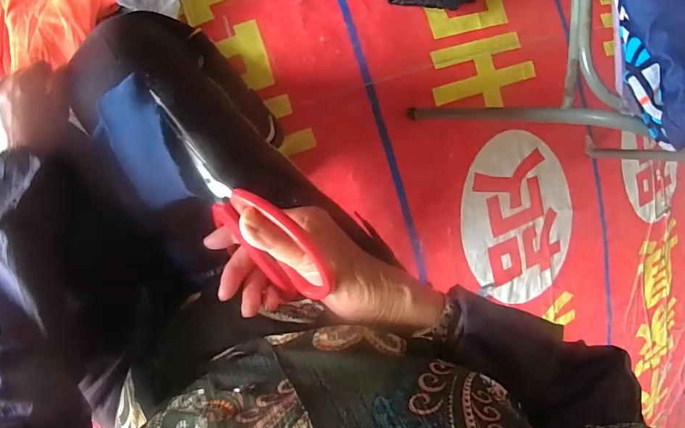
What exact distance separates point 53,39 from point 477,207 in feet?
2.84

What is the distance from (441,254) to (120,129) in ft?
2.46

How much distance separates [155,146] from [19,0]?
1.708ft

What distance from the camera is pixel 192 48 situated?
14.62 inches

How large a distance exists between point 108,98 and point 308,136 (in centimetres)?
54.7

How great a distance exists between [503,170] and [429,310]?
70.0 centimetres

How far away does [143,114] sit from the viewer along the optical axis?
292 millimetres

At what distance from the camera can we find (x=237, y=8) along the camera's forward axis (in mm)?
751

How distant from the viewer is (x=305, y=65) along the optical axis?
2.593ft

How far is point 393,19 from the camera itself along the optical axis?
0.81 metres

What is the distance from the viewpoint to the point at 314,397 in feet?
0.80

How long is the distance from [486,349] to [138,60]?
34.0cm

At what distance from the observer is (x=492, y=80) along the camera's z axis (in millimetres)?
898

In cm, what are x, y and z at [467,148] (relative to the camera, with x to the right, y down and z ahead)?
(25.9, -13.2, 89.3)

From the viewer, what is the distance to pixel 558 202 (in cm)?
99.8

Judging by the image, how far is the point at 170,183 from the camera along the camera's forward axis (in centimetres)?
30.4

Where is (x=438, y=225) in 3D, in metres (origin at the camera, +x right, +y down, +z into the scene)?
(0.199, 0.026, 0.920)

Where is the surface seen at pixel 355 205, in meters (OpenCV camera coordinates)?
(0.025, -0.016, 0.866)
